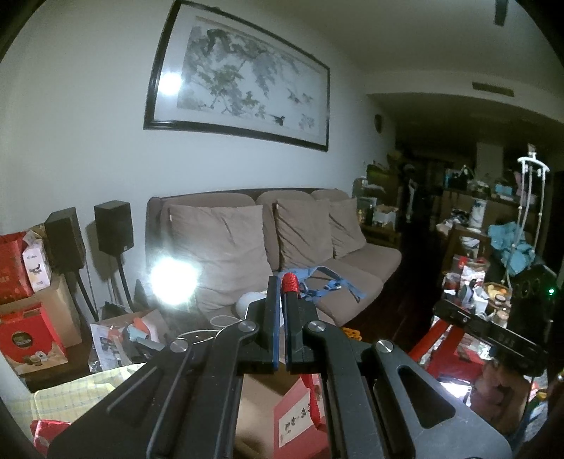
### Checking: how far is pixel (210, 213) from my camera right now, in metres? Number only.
1.08

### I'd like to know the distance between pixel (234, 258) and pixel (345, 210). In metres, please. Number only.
1.18

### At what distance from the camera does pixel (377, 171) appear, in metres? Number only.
2.79

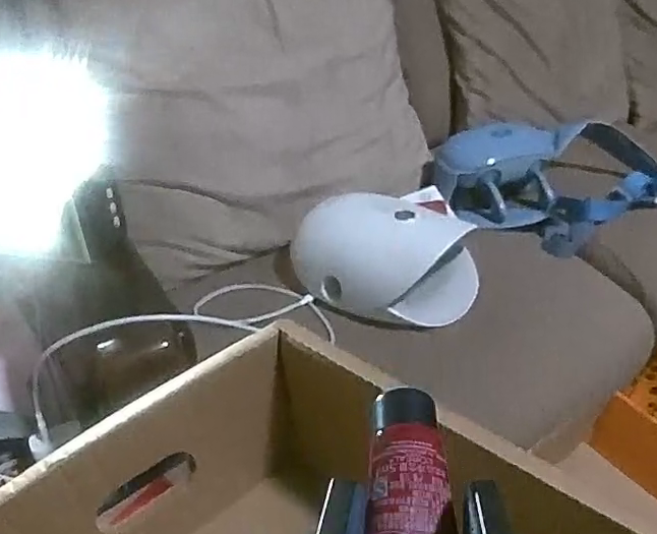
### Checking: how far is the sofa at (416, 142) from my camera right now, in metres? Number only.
0.99

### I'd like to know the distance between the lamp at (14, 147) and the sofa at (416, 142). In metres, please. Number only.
0.65

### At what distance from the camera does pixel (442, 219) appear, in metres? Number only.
0.70

